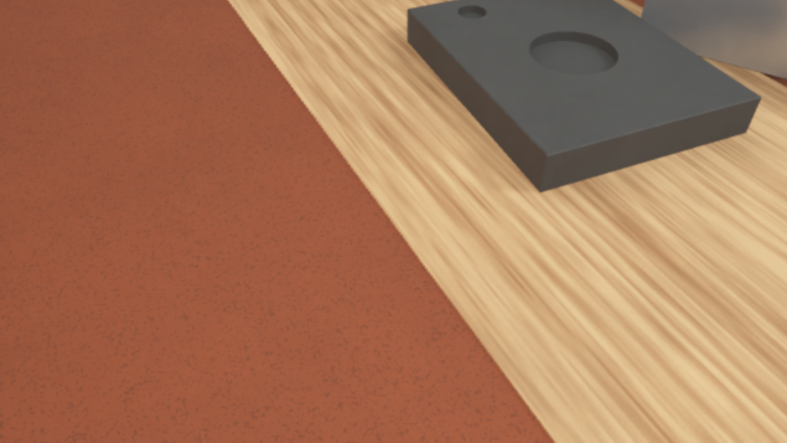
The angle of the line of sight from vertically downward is 47 degrees.
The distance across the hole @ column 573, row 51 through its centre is 4.1 centimetres.
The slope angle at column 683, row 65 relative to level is 0 degrees.
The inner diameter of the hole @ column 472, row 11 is 1.5 centimetres.
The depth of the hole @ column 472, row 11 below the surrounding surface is 0.4 centimetres.
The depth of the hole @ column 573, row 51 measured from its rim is 0.5 centimetres.
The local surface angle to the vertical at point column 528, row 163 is 0 degrees.
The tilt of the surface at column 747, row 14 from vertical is 0 degrees.
